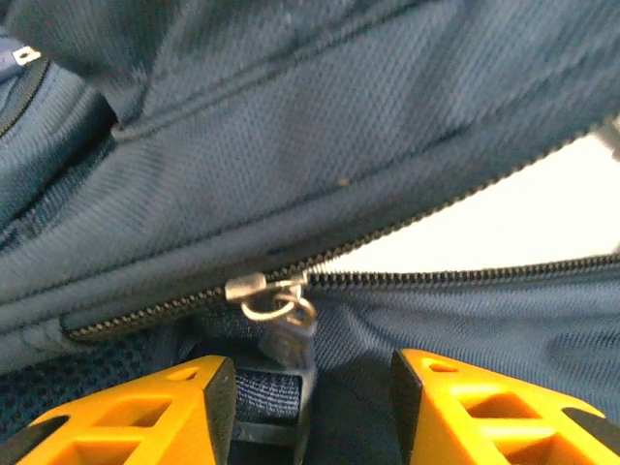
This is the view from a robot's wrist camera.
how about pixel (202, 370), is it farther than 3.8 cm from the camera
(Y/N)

Y.

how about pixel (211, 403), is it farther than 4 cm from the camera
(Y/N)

Y.

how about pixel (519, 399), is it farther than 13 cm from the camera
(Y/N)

N.

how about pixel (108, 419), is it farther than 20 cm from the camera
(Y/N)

N.

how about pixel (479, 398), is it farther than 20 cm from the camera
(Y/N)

N.

